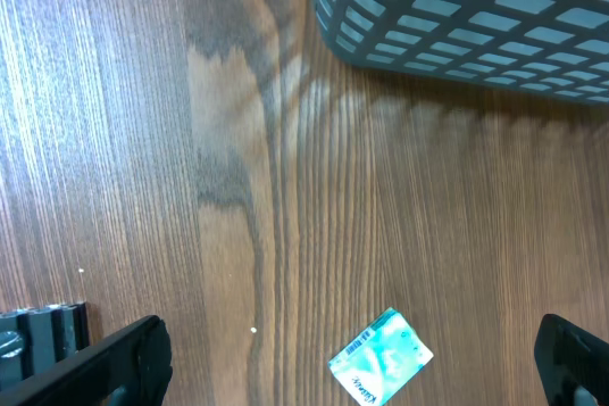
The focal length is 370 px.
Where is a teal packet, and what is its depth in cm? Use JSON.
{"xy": [386, 354], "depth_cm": 30.8}
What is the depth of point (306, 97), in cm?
31.9
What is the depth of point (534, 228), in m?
0.378
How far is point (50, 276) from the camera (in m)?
0.268
